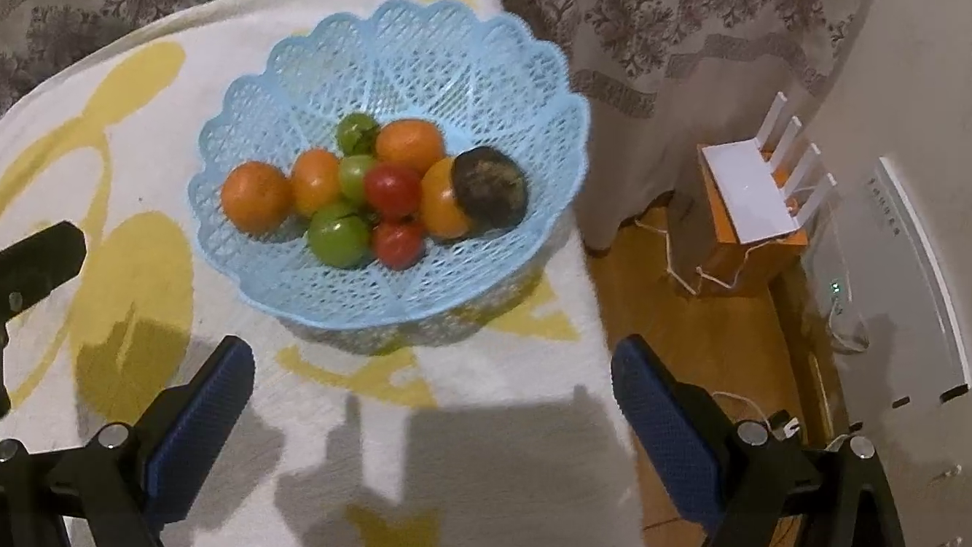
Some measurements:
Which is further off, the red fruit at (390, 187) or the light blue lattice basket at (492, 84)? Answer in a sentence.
Of the red fruit at (390, 187) and the light blue lattice basket at (492, 84), the one farther from the camera is the light blue lattice basket.
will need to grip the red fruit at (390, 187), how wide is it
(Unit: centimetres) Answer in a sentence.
The red fruit at (390, 187) is approximately 2.7 cm in width.
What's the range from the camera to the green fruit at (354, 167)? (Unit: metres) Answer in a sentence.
The green fruit at (354, 167) lies at roughly 0.231 m from the camera.
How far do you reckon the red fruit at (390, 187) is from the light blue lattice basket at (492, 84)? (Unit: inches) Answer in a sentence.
The actual distance between the red fruit at (390, 187) and the light blue lattice basket at (492, 84) is close to 4.1 in.
